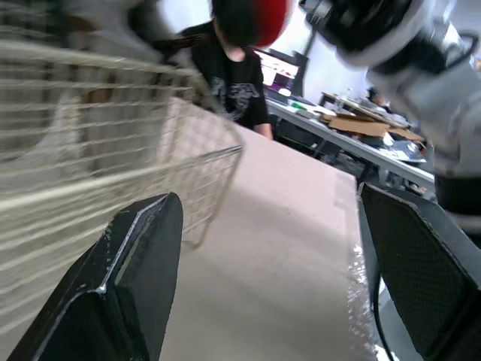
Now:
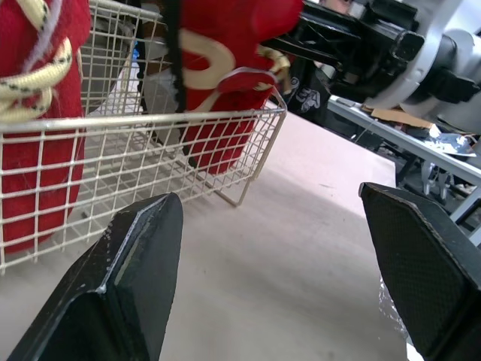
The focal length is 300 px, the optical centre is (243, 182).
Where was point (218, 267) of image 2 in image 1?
[177, 326]
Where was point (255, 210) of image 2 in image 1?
[217, 249]
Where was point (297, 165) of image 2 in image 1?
[260, 189]
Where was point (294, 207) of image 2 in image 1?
[258, 239]
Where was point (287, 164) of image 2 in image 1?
[249, 189]
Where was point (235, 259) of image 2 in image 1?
[196, 312]
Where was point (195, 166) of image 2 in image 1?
hidden
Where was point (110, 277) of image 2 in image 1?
on the gripper
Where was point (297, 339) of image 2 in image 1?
out of view
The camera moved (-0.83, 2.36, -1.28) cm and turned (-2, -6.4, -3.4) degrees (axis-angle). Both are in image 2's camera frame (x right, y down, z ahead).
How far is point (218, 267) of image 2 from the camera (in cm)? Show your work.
In image 1: (177, 326)
Lens distortion: small
With the camera's turn undone = (177, 326) rotated by (2, 6.4, 3.4) degrees = (204, 308)
Disparity in y = 308 - 267 = 41 px
Pixels from centre = 308 - 182 = 126 px
Depth = (focal length * move down - pixels from centre * move ahead) / disparity = (300 * 2.36 - 126 * (-1.28)) / 41 = (708 - (-161.28)) / 41 = 869.28 / 41 = 21.2 cm
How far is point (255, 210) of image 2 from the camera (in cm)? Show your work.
In image 1: (217, 249)
Lens distortion: small
With the camera's turn undone = (217, 249) rotated by (2, 6.4, 3.4) degrees = (247, 237)
Disparity in y = 237 - 210 = 27 px
Pixels from centre = 237 - 182 = 55 px
Depth = (focal length * move down - pixels from centre * move ahead) / disparity = (300 * 2.36 - 55 * (-1.28)) / 27 = (708 - (-70.4)) / 27 = 778.4 / 27 = 28.8 cm
